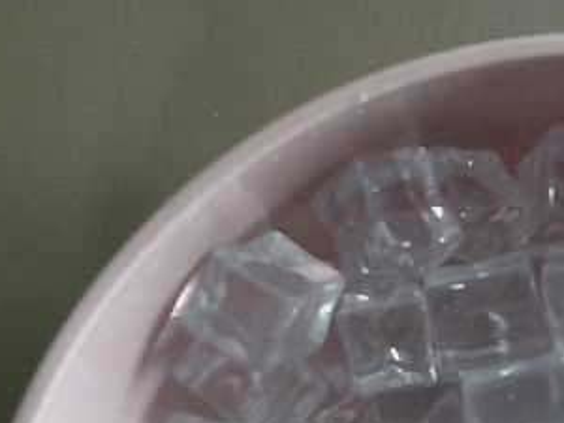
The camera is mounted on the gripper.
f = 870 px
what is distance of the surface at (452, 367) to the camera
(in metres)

0.179 meters

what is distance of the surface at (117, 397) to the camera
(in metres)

0.178 meters

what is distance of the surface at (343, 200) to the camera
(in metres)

0.183 meters

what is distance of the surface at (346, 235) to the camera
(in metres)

0.184 meters

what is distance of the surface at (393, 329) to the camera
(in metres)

0.181 meters

